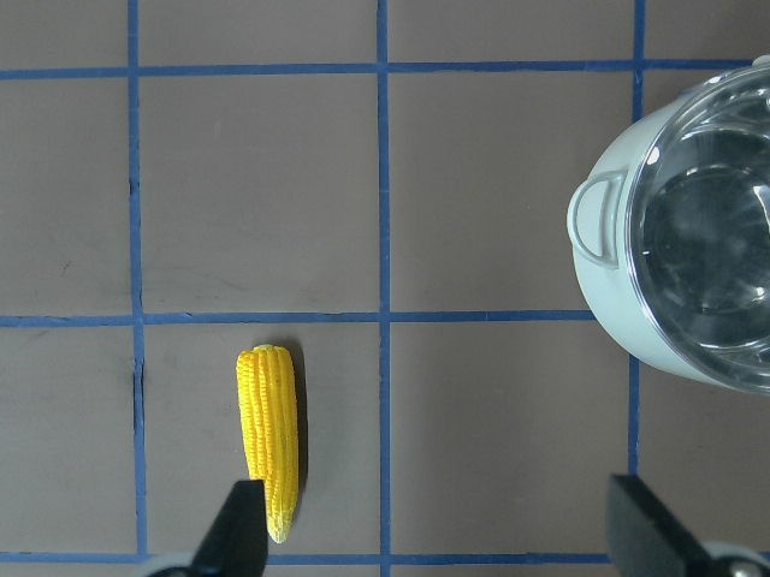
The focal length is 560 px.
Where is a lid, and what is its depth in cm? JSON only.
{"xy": [699, 210], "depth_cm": 49.8}
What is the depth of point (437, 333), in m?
0.537
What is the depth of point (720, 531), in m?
0.538
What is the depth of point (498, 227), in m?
0.533
